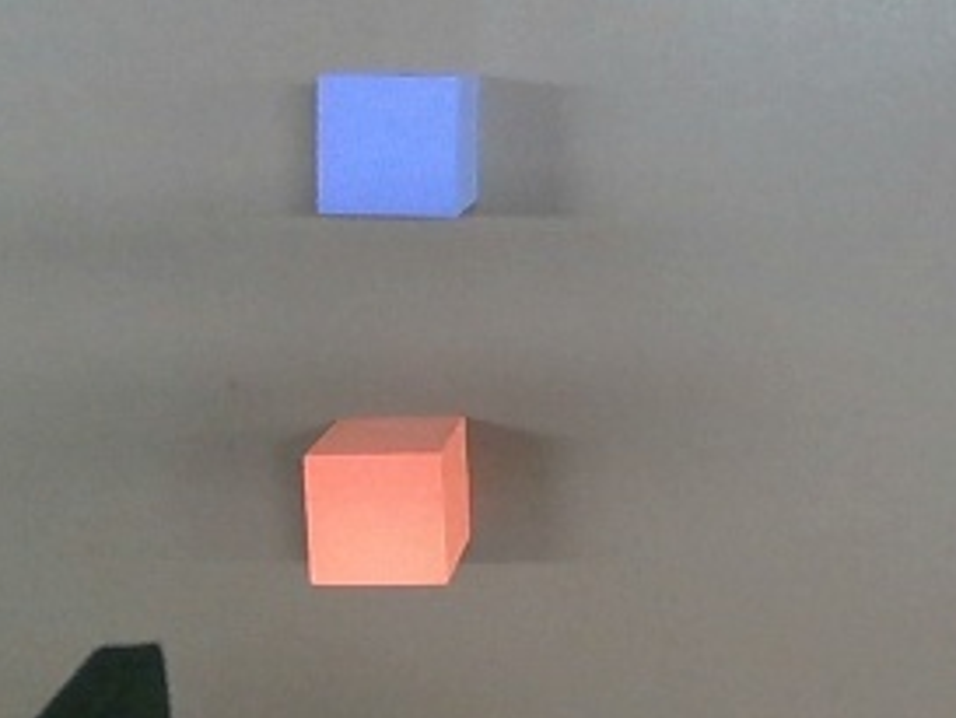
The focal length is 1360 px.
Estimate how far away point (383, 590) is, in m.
0.67
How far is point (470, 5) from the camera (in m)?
0.64
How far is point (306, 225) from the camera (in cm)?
65.3
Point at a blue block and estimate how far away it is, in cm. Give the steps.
Location: (397, 138)
Opposite edges: (320, 145), (478, 145)
Apparent size = 478 − 320 = 158 px
Physical size ≈ 6.7 cm
Depth = focal length × physical size ÷ apparent size = 1360 × 6.7 ÷ 158 = 57.7 cm
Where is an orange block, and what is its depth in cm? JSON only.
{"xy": [383, 478], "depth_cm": 59.6}
